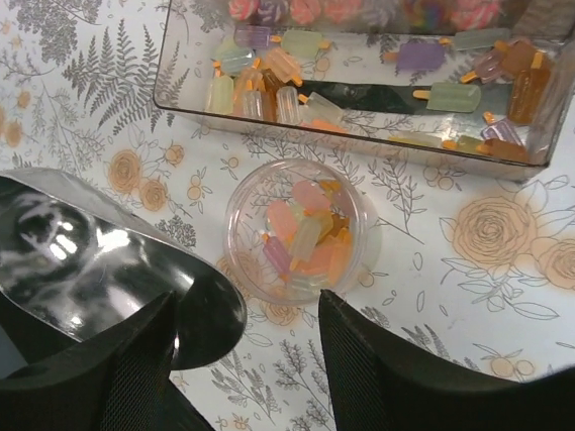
Check the distance from my fingertips to the shiny metal scoop near (75, 259). (in m) No need to be exact.

0.07

Is the flowered table cover near (41, 83) left or right of the gripper, and by how much? (in m) No need to be exact. Use signs: + is right.

-0.22

What's the depth of the flowered table cover near (41, 83) in this frame? (in m) No need to be exact.

0.41

